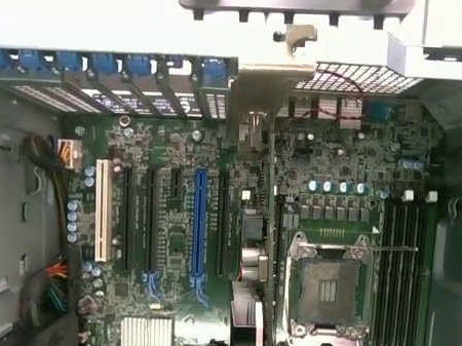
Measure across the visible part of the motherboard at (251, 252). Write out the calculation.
True span ≈ 30.4 cm
Edges: (81, 254), (430, 251)
Apparent span = √((430 − 81)² + (254 − 251)²) = 349 px
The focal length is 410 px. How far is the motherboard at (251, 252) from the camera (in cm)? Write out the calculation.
Depth = focal length × true span / apparent span = 410 × 30.4 / 349 = 35.7 cm
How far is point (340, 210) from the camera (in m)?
0.345
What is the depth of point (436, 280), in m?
0.350
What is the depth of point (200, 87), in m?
0.237
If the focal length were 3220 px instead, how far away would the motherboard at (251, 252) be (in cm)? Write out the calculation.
Depth = focal length × true span / apparent span = 3220 × 30.4 / 349 = 280.5 cm
